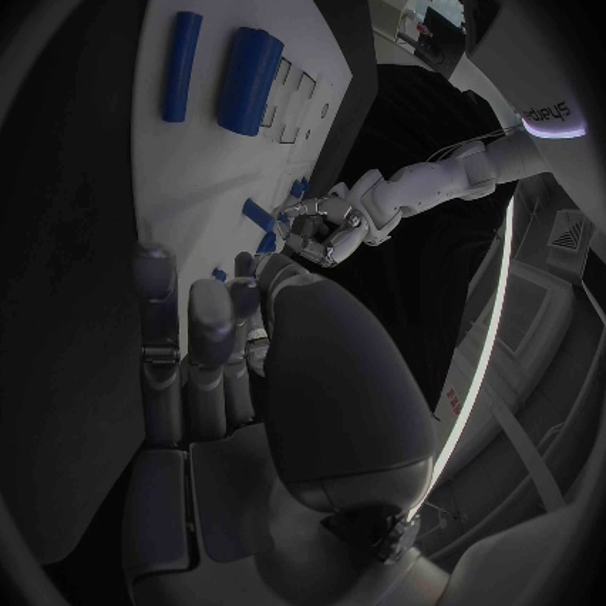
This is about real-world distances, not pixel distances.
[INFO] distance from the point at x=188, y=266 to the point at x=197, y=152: 8.3 cm.
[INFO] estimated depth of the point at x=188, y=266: 15.6 cm.
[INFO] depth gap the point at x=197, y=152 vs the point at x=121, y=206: 3.5 cm.
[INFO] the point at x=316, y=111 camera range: 22.7 cm.
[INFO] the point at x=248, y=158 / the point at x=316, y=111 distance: 14.1 cm.
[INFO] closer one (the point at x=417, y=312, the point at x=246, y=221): The point at x=246, y=221.
